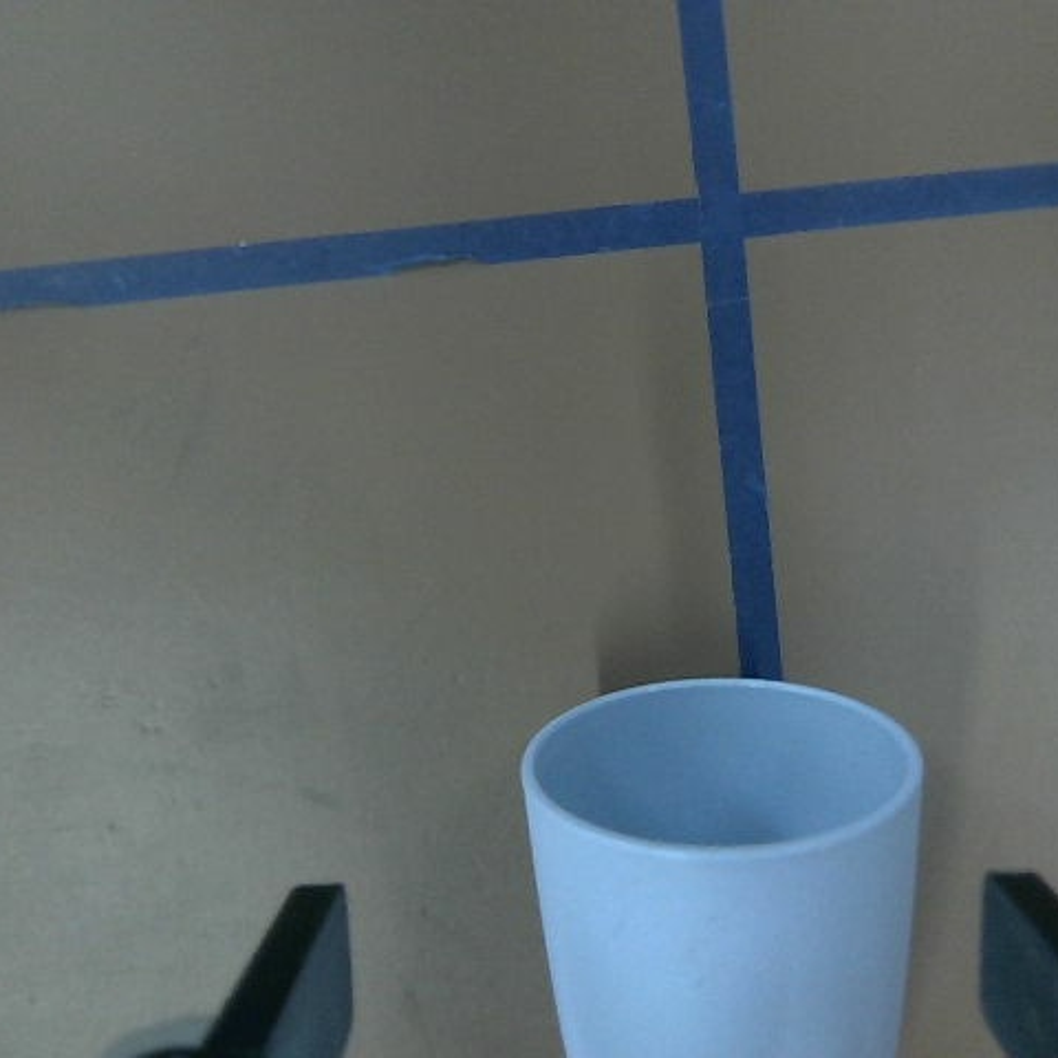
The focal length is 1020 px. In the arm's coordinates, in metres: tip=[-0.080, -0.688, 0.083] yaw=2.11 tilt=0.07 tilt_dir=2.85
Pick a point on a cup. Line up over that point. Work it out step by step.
Cup: at (726, 825)
Spot straight below the gripper: (647, 862)
Offset right in the picture ≈ 0.025 m
Offset up in the picture ≈ -0.014 m (as if seen from straight overhead; perspective puts the point's pixel above the landing spot)
Picture right, in the arm's axes = (cos(yaw), sin(yaw)) = (cos(2.11), sin(2.11)) = (-0.513, 0.858)
Picture up, in the arm's axes = (-sin(yaw), cos(yaw)) = (-0.858, -0.513)
Move = offset right × picture right + offset up × picture up = 0.025 × (-0.513, 0.858) + (-0.014) × (-0.858, -0.513) = (-0.001, 0.029) m
Goal = tip + move = (-0.080, -0.688) + (-0.001, 0.029) = (-0.081, -0.659) m
Length of the move = √((-0.001)² + 0.029²) = 0.029 m
Lined up already (within 0.02 m)? 0.029 ≥ 0.02, so no
